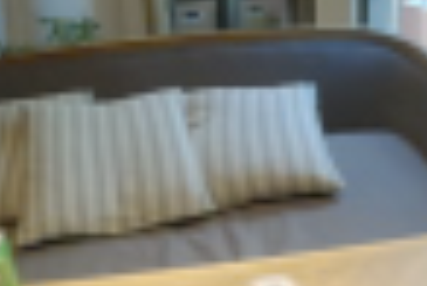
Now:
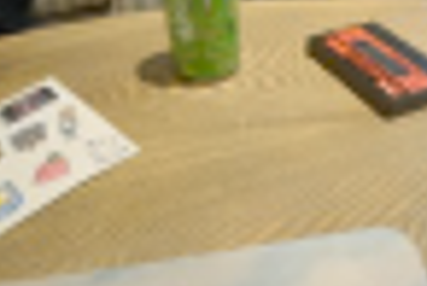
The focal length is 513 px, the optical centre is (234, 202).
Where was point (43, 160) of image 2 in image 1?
out of view
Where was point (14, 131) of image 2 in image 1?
out of view
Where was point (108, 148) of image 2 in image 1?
out of view
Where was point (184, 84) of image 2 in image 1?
out of view
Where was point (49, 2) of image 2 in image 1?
out of view
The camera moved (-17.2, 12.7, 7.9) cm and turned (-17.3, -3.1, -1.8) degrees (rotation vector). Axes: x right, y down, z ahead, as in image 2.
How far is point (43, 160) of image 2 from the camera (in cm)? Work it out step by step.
Match in image 1: out of view, so can't triangulate
Depth by eye: about 36.1 cm
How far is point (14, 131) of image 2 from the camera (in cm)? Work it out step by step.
Match in image 1: out of view, so can't triangulate
Depth by eye: about 39.1 cm
